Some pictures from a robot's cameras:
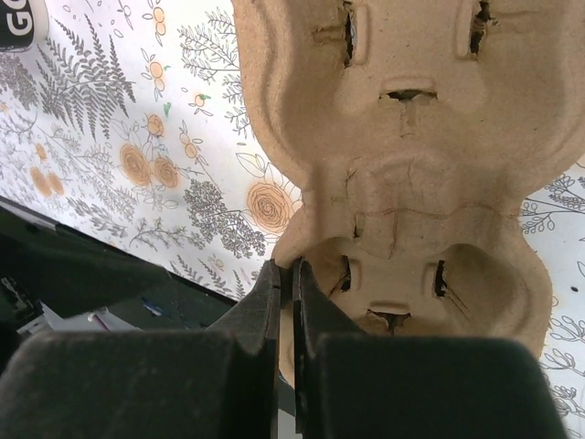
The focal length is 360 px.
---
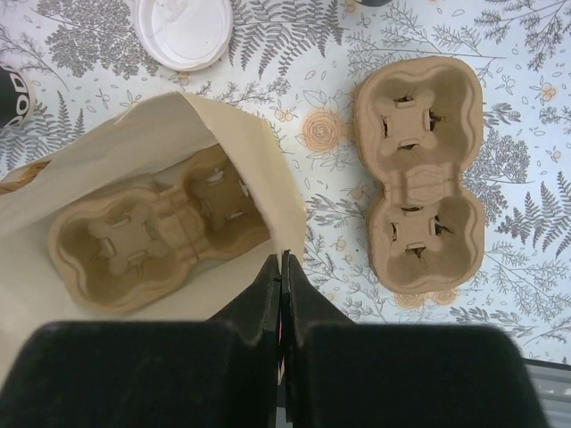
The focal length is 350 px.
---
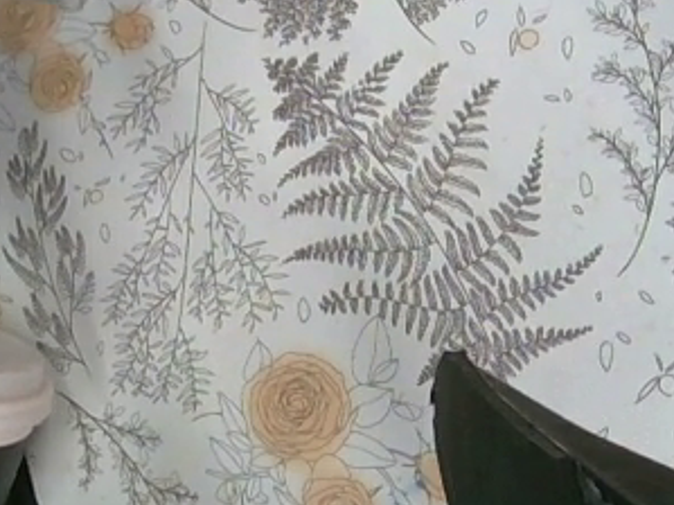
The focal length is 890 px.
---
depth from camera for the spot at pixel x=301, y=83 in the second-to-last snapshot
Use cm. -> 35.4
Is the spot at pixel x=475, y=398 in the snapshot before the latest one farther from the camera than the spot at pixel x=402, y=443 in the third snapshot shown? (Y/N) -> N
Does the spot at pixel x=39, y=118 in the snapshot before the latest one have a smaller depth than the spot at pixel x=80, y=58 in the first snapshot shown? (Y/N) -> N
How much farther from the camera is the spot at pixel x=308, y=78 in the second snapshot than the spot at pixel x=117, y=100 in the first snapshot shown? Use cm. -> 5.8
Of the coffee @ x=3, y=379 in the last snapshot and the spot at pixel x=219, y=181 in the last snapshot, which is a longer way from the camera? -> spot at pixel x=219, y=181 in the last snapshot
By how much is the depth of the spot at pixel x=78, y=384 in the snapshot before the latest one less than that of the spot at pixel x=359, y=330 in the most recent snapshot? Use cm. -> 30.0
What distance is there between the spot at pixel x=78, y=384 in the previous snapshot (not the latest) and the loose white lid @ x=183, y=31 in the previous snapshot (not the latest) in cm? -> 36.7
